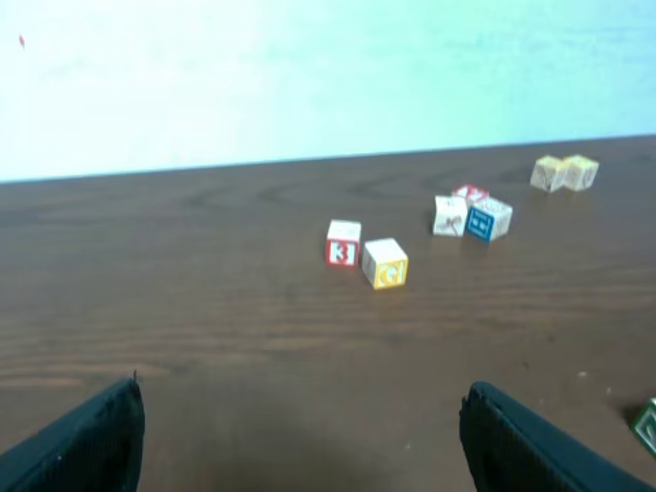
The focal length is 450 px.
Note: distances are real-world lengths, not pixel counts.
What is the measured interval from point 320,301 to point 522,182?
1.117 feet

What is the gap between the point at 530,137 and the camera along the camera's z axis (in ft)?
2.201

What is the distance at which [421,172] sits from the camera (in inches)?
23.25

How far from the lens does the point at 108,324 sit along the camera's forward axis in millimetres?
350

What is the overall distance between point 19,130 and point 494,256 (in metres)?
0.563

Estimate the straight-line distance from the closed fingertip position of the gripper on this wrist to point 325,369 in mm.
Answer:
232

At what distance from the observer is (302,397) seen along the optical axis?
30.1 cm

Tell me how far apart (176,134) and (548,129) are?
1.743 feet

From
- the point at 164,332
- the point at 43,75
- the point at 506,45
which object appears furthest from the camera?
the point at 506,45

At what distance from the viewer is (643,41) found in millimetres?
622

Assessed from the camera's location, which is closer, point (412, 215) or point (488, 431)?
point (488, 431)

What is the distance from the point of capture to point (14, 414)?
280 millimetres

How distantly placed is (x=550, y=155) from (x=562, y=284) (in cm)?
30.8

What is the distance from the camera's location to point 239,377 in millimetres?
312

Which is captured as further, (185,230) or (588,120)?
(588,120)

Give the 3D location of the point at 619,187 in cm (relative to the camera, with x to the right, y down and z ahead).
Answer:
(36.0, -7.2, 56.5)

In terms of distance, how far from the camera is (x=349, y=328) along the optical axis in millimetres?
355

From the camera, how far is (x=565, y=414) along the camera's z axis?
0.972 ft

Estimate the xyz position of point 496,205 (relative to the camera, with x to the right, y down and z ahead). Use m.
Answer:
(0.170, -0.041, 0.458)

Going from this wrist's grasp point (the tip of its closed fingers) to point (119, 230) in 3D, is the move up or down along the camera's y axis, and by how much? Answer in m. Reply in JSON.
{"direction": "up", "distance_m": 0.051}

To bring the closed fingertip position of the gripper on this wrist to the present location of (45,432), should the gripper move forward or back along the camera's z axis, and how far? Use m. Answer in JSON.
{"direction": "back", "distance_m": 0.029}

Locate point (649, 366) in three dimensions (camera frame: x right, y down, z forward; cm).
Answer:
(23.2, 8.8, 33.1)

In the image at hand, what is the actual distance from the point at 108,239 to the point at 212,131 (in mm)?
200

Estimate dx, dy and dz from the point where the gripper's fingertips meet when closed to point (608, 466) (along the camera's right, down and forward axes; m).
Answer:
(0.045, -0.004, -0.032)

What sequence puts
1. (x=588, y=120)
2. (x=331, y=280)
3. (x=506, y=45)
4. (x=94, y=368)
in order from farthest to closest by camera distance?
(x=588, y=120)
(x=506, y=45)
(x=331, y=280)
(x=94, y=368)

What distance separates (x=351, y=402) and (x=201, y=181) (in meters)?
0.371

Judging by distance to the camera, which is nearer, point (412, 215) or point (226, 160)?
point (412, 215)
